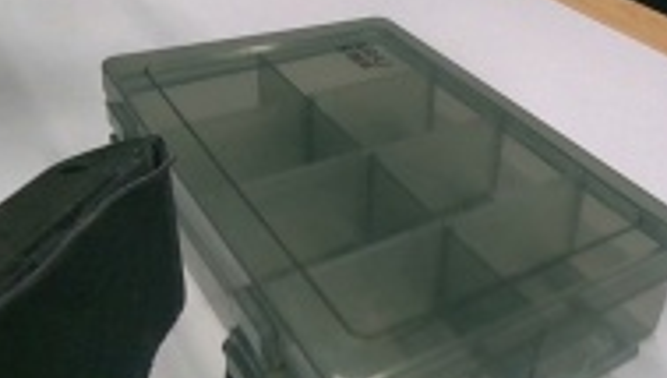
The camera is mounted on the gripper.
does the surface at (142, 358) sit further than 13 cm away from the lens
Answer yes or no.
No
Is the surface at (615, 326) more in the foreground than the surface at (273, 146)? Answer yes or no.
Yes
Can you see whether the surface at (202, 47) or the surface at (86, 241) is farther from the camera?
surface at (202, 47)
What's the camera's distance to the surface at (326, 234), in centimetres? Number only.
28.8
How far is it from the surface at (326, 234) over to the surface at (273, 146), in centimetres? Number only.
5.0
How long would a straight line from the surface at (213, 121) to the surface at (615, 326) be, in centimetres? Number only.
16.6
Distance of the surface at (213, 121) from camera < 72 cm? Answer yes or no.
Yes
